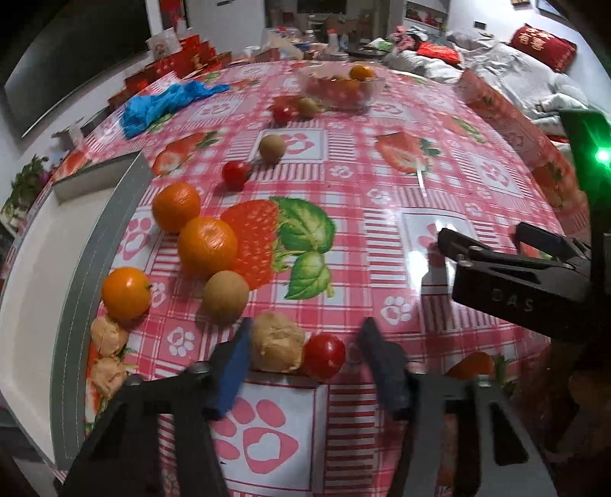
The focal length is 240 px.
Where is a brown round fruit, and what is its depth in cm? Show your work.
Position in the image: (226, 297)
Edges: (203, 287), (245, 308)
Apparent span = √((245 - 203)² + (308 - 287)²) = 47 px
True span ≈ 2.4 cm
Depth = focal length · true span / apparent span = 240 · 2.4 / 47 = 12.3 cm
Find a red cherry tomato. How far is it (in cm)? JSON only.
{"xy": [325, 356], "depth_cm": 10.0}
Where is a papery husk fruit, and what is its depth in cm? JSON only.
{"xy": [277, 348], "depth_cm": 10.1}
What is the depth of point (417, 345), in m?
0.118
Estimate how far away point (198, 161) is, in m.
0.208
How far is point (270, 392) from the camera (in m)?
0.107
